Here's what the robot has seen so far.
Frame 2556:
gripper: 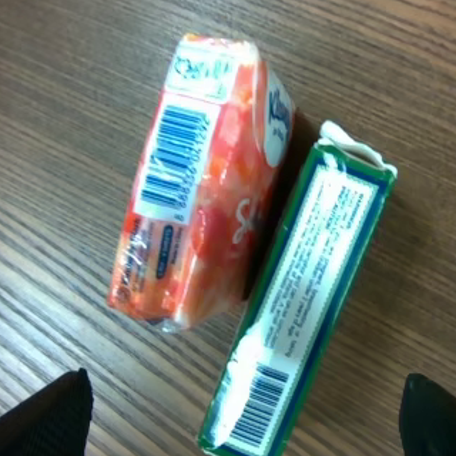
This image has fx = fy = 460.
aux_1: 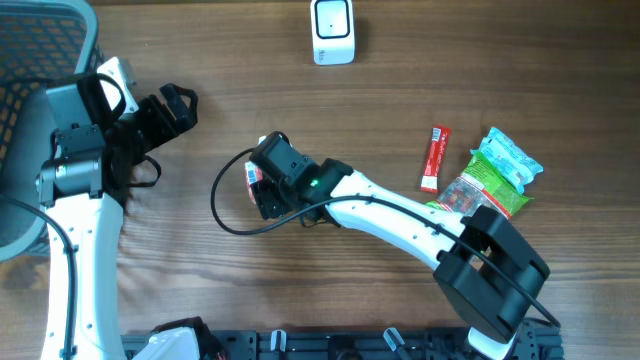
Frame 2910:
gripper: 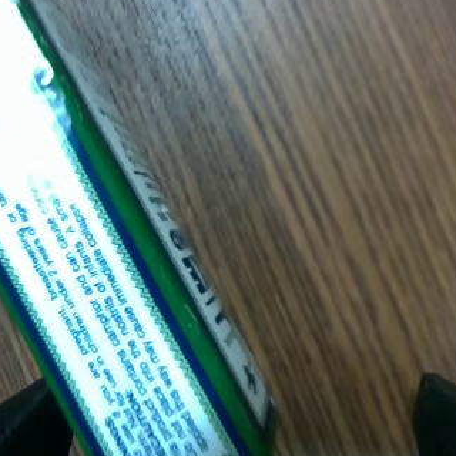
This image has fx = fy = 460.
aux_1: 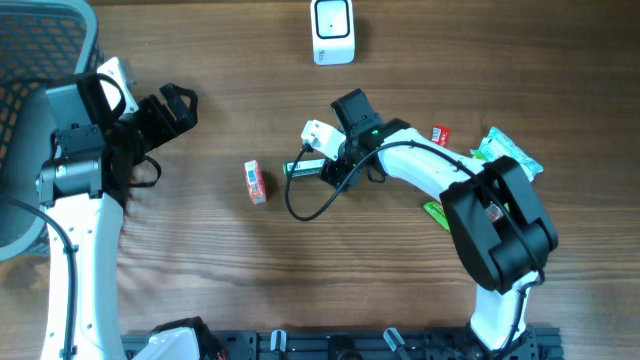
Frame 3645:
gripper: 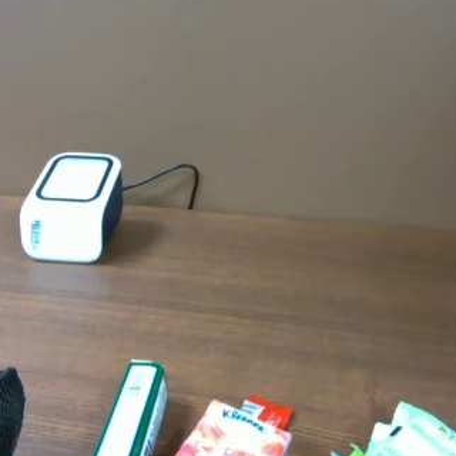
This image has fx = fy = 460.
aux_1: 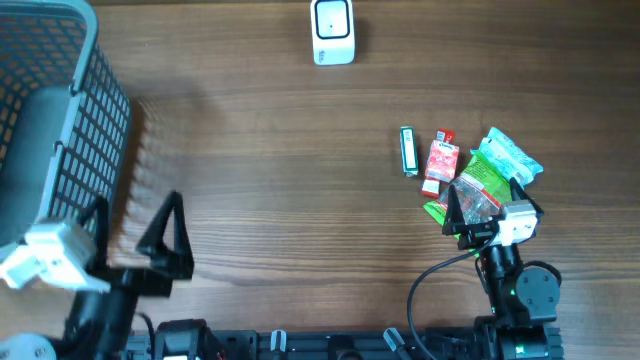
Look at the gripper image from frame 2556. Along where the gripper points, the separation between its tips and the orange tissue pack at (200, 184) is 36 mm.
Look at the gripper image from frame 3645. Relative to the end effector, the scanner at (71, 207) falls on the left.
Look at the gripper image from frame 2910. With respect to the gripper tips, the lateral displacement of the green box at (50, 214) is 27 mm to the left.
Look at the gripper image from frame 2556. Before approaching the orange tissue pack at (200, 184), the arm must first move 11 mm to the left and 33 mm up.
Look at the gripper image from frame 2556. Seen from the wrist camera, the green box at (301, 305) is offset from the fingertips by 15 mm to the right.
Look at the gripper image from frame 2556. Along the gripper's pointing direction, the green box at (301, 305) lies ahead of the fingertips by 35 mm.
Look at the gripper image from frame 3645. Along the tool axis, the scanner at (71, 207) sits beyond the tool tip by 376 mm.
